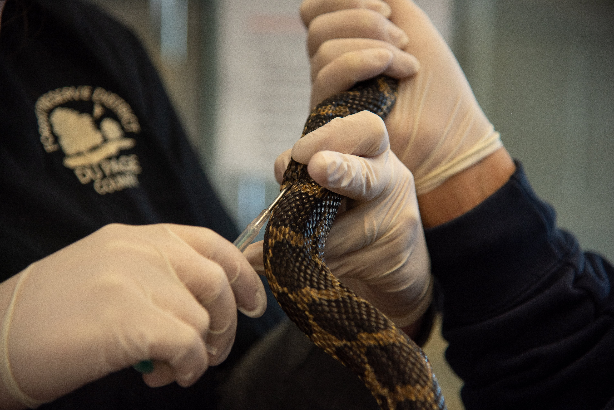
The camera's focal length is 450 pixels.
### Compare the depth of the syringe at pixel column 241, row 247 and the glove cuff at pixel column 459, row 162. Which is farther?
The glove cuff.

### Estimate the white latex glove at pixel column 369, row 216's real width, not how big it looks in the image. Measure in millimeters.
91 millimeters.

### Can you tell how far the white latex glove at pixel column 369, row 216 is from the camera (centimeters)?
22.7 centimeters.

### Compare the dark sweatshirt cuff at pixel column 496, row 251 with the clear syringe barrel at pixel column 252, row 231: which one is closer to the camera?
The clear syringe barrel.

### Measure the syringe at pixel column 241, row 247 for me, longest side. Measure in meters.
0.109 meters.

